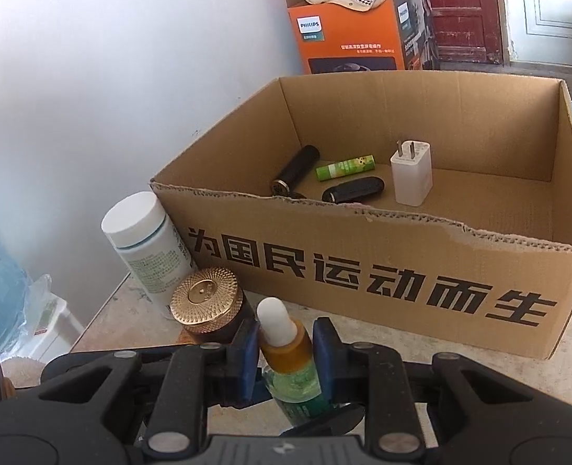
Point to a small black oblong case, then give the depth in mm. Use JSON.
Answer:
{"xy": [352, 190], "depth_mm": 398}

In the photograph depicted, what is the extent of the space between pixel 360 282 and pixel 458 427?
0.636 ft

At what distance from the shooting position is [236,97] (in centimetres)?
130.6

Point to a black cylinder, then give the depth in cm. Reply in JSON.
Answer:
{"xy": [296, 169], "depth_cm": 44.9}

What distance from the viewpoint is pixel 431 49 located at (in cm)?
146.9

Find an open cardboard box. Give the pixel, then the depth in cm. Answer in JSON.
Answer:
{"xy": [384, 278], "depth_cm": 24.2}

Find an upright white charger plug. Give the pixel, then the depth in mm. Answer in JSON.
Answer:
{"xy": [411, 172], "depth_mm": 352}

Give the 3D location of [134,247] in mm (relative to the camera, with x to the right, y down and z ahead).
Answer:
(-119, 11, 292)

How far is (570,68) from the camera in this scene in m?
1.49

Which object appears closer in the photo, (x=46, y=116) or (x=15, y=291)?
(x=15, y=291)

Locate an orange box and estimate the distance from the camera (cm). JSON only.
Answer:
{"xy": [344, 40], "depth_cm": 130.3}

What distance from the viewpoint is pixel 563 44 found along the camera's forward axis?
145.3cm

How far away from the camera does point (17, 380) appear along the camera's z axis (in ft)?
1.13

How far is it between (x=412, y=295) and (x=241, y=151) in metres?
0.23

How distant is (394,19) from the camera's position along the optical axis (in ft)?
3.73

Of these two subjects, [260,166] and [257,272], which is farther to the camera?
[260,166]

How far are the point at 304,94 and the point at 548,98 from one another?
0.27 meters

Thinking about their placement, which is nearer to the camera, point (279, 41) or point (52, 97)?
point (52, 97)

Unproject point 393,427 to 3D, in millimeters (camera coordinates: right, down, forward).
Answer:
(19, 34, 61)

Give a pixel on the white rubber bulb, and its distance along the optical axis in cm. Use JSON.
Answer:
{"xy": [275, 320], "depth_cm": 13.0}

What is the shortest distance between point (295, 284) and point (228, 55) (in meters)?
1.16

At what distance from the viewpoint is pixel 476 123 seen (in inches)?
13.87

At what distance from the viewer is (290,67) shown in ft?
5.07
